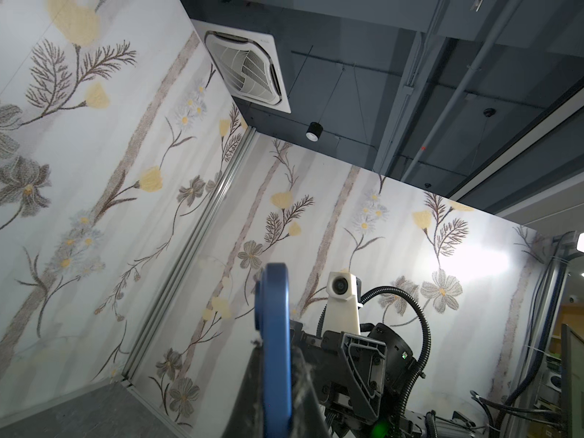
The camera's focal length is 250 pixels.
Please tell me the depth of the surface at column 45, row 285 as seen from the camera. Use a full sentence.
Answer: The surface at column 45, row 285 sits 504 millimeters from the camera.
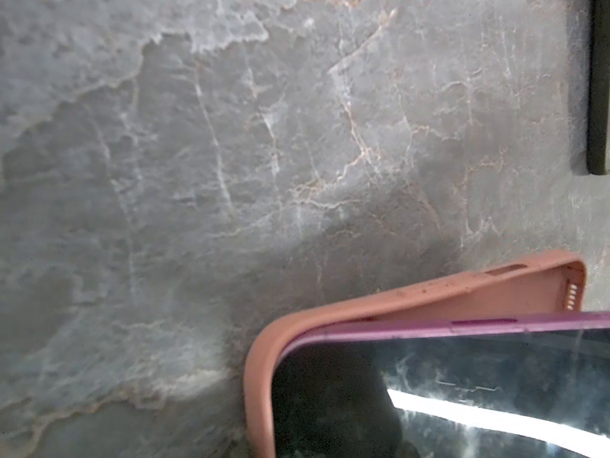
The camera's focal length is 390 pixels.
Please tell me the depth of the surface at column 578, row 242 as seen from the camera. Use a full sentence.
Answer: The surface at column 578, row 242 sits 252 millimeters from the camera.
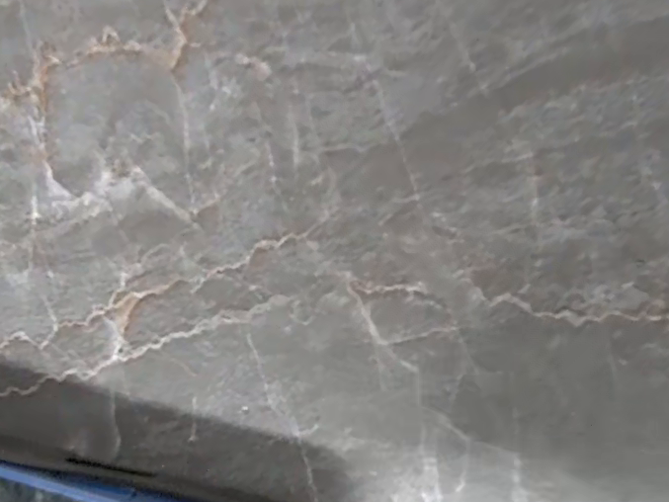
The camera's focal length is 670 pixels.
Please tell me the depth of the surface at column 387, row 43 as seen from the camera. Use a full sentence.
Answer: The surface at column 387, row 43 sits 125 millimeters from the camera.
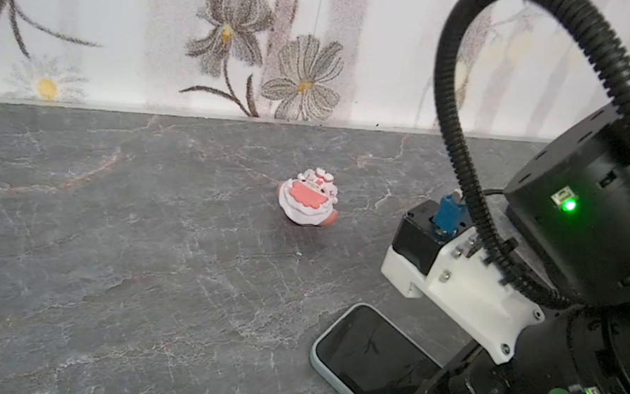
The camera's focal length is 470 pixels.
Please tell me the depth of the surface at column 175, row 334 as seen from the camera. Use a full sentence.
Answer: The surface at column 175, row 334 sits 327 millimeters from the camera.
